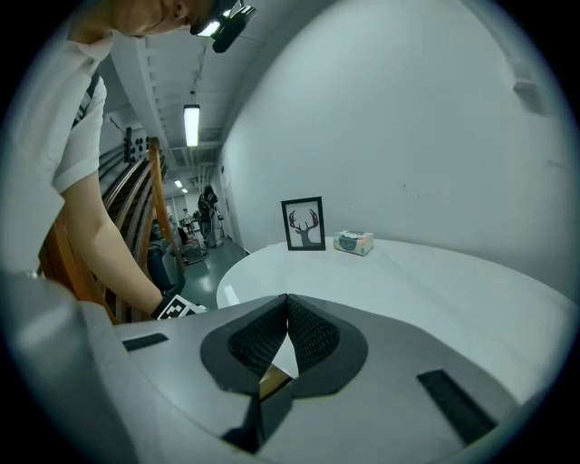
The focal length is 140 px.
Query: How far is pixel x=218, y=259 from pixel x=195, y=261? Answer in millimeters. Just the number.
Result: 502
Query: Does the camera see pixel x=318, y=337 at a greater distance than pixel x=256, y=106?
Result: no
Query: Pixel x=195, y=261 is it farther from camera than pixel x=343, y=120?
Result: yes
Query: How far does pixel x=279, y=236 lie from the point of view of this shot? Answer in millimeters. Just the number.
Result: 1272
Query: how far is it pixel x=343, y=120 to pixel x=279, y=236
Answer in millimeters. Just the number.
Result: 1007
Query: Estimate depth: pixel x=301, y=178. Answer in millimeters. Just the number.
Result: 856
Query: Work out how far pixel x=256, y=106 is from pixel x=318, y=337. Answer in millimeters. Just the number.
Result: 1645
